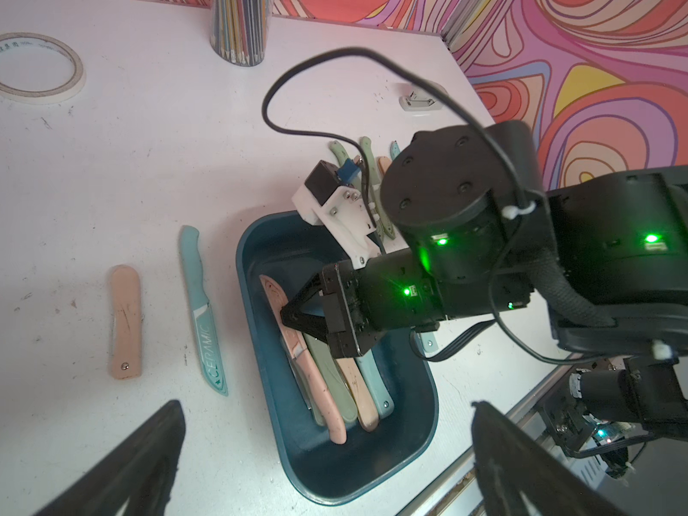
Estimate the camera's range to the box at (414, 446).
27.3 centimeters
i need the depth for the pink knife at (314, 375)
28.8 centimeters
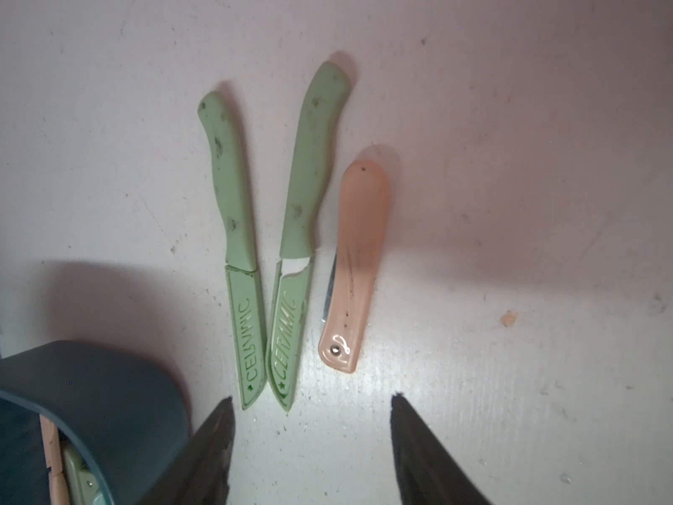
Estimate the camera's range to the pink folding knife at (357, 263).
14.1 centimeters
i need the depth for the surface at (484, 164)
13.0 centimeters
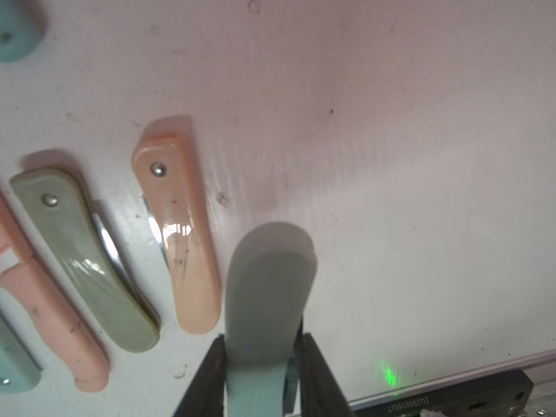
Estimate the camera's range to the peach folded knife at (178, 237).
12.0 centimeters
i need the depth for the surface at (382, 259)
15.8 centimeters
